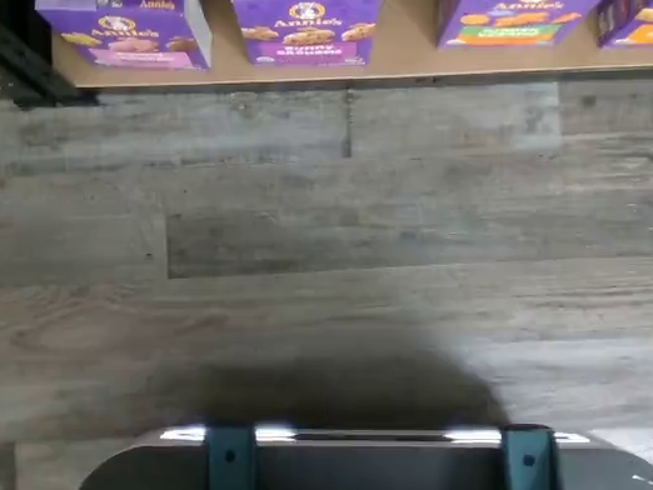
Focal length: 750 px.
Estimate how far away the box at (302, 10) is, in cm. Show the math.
Real span ≈ 13.9 cm
Edge pixels: (234, 10), (379, 10)
Span in the image = 379 - 234 = 145 px
Distance from the camera = focal length × real span / span in the image = 750 × 13.9 / 145 = 71.9 cm
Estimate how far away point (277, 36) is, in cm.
79.1
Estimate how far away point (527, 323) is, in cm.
93.7
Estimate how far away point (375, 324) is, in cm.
94.3
